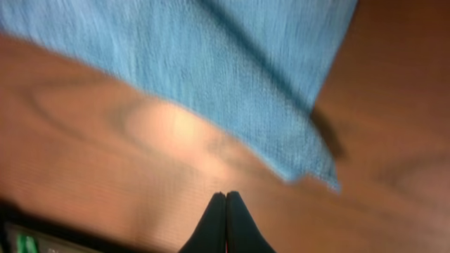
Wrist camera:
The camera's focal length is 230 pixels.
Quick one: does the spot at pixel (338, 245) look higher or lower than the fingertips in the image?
lower
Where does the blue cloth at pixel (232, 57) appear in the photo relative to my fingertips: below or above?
above
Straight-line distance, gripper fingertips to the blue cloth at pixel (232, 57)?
10.9cm
